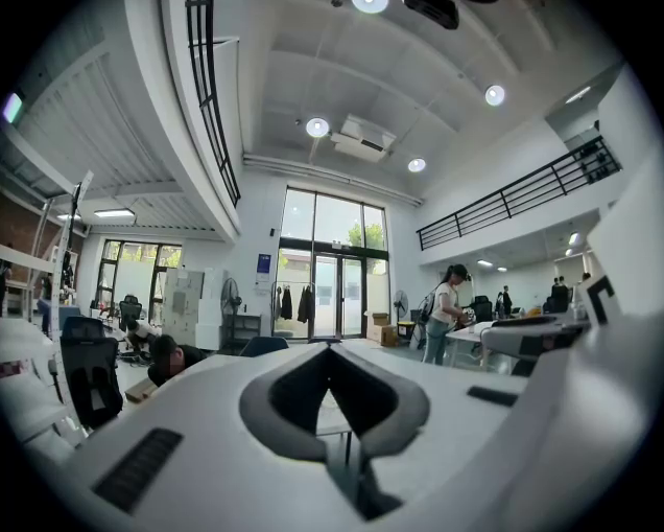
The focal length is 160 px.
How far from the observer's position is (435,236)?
181.40 inches

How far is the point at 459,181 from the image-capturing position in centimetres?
372.0

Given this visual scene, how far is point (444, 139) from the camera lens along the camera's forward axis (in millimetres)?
3441

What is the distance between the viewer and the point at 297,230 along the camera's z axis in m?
4.124

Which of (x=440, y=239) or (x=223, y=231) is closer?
(x=223, y=231)

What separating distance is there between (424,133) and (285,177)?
14.205 feet

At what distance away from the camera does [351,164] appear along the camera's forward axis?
186.94 inches

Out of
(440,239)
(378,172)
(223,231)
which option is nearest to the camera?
(223,231)

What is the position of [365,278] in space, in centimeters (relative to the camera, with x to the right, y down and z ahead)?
(100.8, 37.4, 460.9)

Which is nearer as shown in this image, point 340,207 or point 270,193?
point 270,193

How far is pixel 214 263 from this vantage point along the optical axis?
3042 millimetres

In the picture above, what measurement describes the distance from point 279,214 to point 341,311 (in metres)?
3.053

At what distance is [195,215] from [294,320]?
3029 millimetres

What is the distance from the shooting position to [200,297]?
256.2cm

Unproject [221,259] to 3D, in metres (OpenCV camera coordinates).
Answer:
(-2.478, -0.142, 3.119)

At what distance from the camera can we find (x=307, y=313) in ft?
11.049

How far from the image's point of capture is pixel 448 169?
4.020 m

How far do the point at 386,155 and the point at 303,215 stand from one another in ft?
11.215

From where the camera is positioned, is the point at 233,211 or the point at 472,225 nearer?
the point at 233,211

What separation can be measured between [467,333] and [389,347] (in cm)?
224.8

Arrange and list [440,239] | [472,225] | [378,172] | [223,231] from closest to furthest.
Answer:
[223,231] → [472,225] → [440,239] → [378,172]

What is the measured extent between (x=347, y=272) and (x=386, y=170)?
13.196ft

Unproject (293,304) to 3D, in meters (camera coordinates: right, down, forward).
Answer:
(-0.879, 0.895, 3.518)
